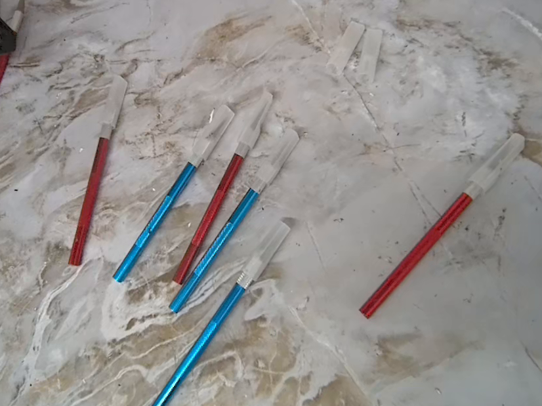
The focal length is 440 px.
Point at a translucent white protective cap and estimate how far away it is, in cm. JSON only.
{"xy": [275, 237], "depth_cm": 28.7}
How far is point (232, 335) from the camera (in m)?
0.287
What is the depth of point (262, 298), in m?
0.290
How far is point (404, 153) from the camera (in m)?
0.296
